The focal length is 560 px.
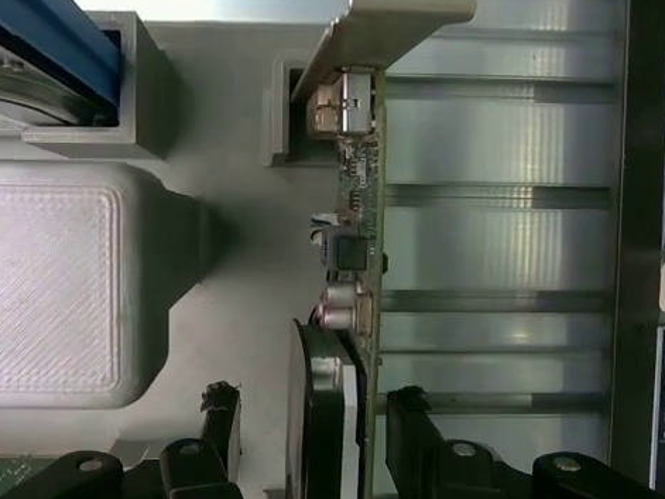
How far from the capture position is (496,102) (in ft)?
0.686

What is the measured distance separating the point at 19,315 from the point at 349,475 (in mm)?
94

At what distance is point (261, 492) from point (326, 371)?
3.95 inches

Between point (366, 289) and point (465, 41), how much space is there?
0.397ft

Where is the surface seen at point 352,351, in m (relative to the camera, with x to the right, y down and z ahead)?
(0.005, 0.025, 0.138)

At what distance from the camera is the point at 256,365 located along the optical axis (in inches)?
7.99

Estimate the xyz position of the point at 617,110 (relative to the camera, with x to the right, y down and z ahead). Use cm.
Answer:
(10.1, -4.9, 20.5)

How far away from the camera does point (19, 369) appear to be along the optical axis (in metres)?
0.058

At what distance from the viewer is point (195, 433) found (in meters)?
0.202

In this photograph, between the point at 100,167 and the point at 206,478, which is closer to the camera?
the point at 100,167

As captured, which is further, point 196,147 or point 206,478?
point 196,147

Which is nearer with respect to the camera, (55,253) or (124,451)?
(55,253)

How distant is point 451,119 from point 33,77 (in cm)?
14.4

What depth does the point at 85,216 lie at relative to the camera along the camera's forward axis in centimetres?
5.8

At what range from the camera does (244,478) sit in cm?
20.6

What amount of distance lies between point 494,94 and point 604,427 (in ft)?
0.428

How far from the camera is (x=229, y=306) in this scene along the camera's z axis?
0.200 meters

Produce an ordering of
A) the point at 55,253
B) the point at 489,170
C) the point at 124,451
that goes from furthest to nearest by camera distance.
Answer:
the point at 489,170, the point at 124,451, the point at 55,253

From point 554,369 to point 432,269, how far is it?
6.0 cm

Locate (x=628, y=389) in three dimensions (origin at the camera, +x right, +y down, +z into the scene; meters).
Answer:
(0.105, 0.050, 0.207)

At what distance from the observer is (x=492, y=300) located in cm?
21.4

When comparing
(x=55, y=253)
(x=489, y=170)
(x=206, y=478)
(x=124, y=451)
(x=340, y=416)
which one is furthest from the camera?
(x=489, y=170)

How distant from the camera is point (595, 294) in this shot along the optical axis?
0.217m
